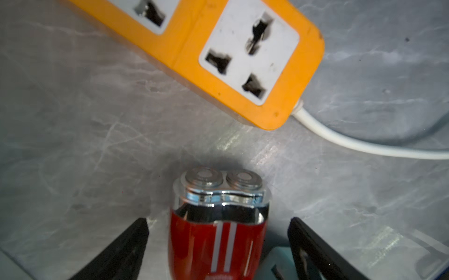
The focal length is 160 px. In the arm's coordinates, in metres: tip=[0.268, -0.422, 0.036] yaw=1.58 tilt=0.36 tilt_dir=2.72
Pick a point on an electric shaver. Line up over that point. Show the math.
Electric shaver: at (218, 230)
Spot straight below the gripper: (219, 226)
Offset right in the picture ≈ -0.003 m
Offset up in the picture ≈ 0.010 m (measured parallel to the ground, though from here the point appears below the landing spot)
Picture right, in the arm's axes = (cos(yaw), sin(yaw)) = (cos(1.58), sin(1.58)) = (-0.009, 1.000)
Picture up, in the arm's axes = (-sin(yaw), cos(yaw)) = (-1.000, -0.009)
Move = offset right × picture right + offset up × picture up = -0.003 × (-0.009, 1.000) + 0.010 × (-1.000, -0.009) = (-0.010, -0.003) m
New position = tip + move = (0.268, -0.422) + (-0.010, -0.003) = (0.258, -0.425) m
Distance to move = √((-0.010)² + (-0.003)²) = 0.010 m
Already lined up (within 0.02 m)? 0.010 < 0.02, so yes
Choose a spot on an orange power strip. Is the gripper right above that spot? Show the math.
Orange power strip: at (189, 48)
Spot straight below the gripper: (219, 226)
Offset right in the picture ≈ -0.014 m
Offset up in the picture ≈ 0.088 m
Picture right, in the arm's axes = (cos(yaw), sin(yaw)) = (cos(1.58), sin(1.58)) = (-0.009, 1.000)
Picture up, in the arm's axes = (-sin(yaw), cos(yaw)) = (-1.000, -0.009)
Move = offset right × picture right + offset up × picture up = -0.014 × (-0.009, 1.000) + 0.088 × (-1.000, -0.009) = (-0.088, -0.015) m
New position = tip + move = (0.268, -0.422) + (-0.088, -0.015) = (0.180, -0.437) m
Distance to move = √((-0.088)² + (-0.015)²) = 0.089 m
Lined up (within 0.02 m)? 0.089 ≥ 0.02, so no
